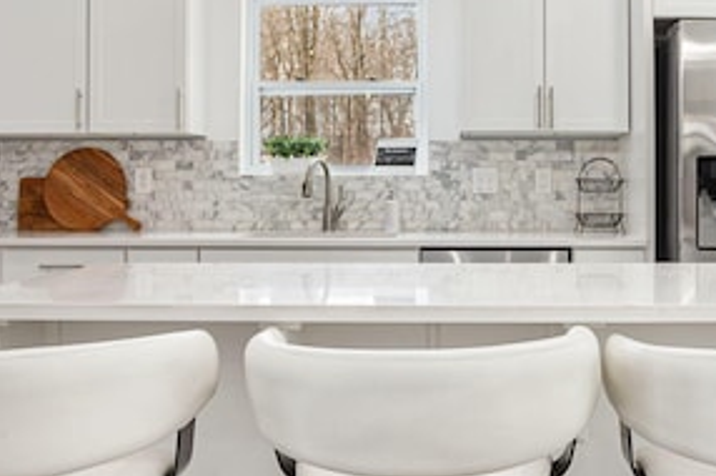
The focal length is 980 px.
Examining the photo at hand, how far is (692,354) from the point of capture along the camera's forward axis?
142 centimetres

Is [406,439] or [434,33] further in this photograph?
[434,33]

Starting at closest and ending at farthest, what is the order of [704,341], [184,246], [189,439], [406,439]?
[406,439]
[189,439]
[704,341]
[184,246]

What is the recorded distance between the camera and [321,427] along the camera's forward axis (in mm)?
1421

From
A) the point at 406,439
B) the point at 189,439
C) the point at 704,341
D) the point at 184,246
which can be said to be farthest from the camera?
the point at 184,246

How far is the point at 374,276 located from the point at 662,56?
234 cm

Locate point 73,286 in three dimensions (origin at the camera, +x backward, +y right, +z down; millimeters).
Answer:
(-2169, -609, 103)

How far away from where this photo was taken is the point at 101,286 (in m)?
2.15

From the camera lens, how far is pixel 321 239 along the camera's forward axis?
13.3ft

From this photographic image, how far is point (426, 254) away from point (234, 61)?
4.60 ft

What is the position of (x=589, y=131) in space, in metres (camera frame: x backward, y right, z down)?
(-4.22, 1.02, -0.47)

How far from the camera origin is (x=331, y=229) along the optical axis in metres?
4.56

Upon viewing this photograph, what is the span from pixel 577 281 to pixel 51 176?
3.18 metres

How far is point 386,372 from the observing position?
1.38 metres

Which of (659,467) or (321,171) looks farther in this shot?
(321,171)

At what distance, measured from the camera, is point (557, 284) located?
6.97 ft

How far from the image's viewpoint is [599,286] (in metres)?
2.09

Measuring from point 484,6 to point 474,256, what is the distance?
1110 mm

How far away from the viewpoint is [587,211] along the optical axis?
4.54m

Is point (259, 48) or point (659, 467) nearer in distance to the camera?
point (659, 467)

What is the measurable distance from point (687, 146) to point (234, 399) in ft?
7.74

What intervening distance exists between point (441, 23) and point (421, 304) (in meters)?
3.04

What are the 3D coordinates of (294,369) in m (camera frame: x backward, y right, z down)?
(-1.43, -0.09, 0.19)
